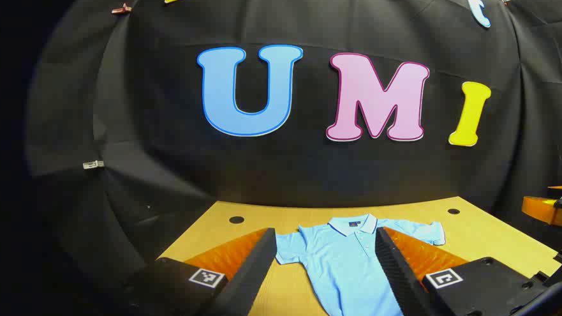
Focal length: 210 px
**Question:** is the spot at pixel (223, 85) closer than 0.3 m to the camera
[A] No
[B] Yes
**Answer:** A

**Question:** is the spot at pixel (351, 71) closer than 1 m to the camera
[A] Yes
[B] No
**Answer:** A

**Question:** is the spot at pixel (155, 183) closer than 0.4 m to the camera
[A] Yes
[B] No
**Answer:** B

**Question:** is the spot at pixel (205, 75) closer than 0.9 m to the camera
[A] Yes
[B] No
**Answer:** A

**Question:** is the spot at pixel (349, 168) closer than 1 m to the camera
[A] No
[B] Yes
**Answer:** B

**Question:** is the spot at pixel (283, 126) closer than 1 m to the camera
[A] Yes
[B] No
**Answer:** A

